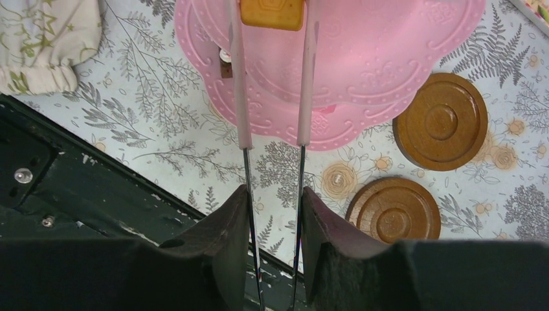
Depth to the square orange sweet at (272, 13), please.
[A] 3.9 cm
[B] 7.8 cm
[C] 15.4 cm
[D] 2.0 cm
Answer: [C] 15.4 cm
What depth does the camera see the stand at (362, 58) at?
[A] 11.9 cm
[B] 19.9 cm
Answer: [B] 19.9 cm
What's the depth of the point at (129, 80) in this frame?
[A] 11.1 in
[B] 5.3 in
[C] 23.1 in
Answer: [A] 11.1 in
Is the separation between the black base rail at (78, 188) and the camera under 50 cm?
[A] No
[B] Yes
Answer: [B] Yes
